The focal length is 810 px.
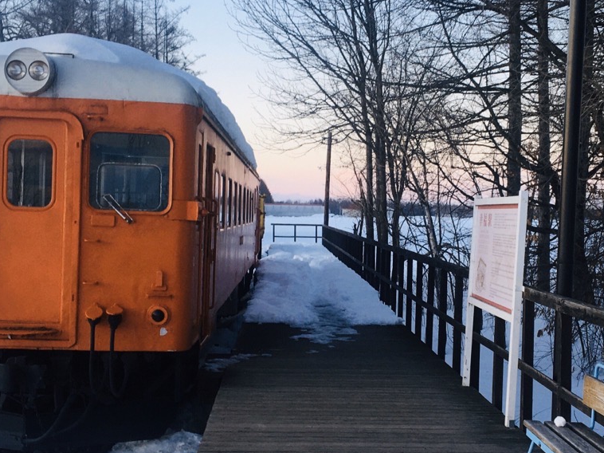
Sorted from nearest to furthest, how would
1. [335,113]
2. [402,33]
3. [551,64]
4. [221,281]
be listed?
1. [221,281]
2. [551,64]
3. [402,33]
4. [335,113]

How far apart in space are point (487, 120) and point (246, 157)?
4002 mm

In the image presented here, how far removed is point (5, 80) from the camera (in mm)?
6707

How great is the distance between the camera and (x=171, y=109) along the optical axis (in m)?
6.81

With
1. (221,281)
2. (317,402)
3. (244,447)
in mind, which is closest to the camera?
(244,447)

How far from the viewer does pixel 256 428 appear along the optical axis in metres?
6.20

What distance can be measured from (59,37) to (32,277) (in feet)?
7.08

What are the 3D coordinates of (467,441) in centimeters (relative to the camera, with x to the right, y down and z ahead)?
(122, 159, 588)

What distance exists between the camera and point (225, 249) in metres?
10.0

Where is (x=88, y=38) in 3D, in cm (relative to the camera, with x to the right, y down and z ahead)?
(-190, -167, 737)

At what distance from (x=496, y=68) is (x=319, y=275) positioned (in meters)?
10.7

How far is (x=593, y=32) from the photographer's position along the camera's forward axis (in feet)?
38.0

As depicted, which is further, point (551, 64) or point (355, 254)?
point (355, 254)

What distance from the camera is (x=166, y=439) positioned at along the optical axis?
7349 millimetres

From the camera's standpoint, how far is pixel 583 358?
38.8 ft

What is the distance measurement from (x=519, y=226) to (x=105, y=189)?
3397 mm

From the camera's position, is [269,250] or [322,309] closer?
[322,309]

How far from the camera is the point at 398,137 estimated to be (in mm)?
14949

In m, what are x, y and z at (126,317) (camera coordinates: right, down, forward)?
(-1.46, 0.75, 6.80)

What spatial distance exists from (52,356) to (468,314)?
3.71 m

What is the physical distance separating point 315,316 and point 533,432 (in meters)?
8.74

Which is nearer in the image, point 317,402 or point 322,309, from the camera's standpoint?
point 317,402

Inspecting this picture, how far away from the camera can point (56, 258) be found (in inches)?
268
